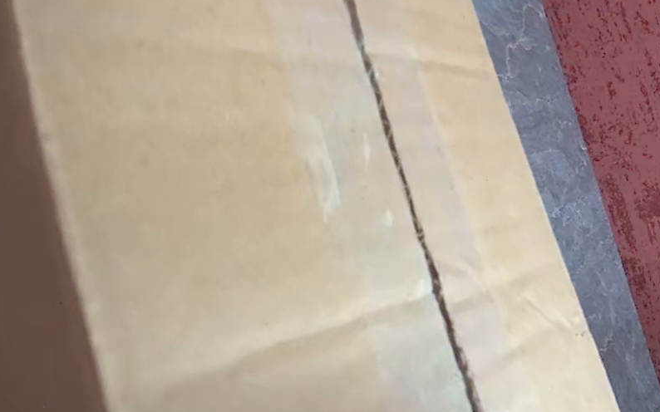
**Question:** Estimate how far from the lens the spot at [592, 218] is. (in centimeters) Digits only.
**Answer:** 62.8

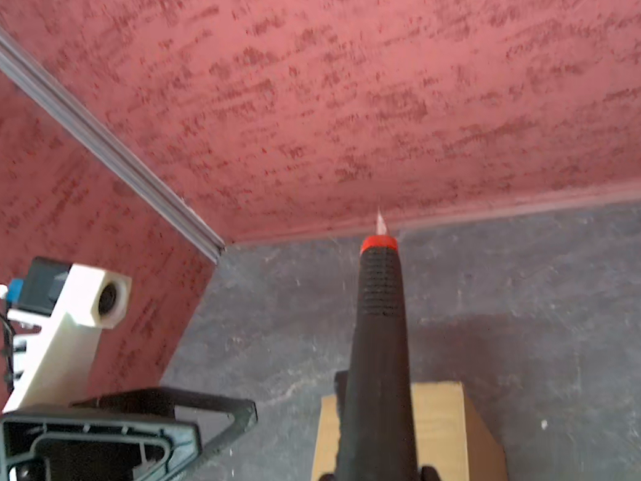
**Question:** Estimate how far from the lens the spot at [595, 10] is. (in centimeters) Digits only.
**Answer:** 38.6

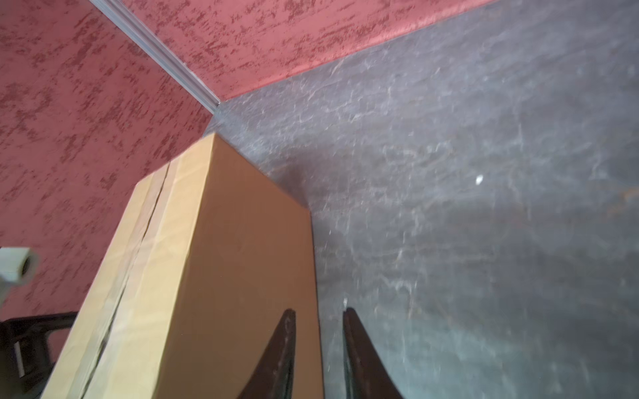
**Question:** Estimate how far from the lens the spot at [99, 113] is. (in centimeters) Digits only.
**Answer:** 52.3

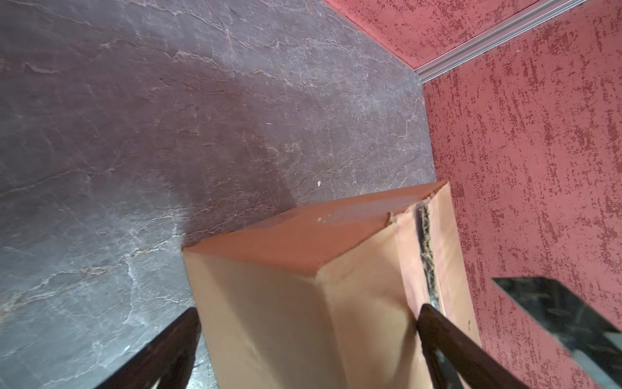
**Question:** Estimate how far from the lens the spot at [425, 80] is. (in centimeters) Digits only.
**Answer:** 65.6

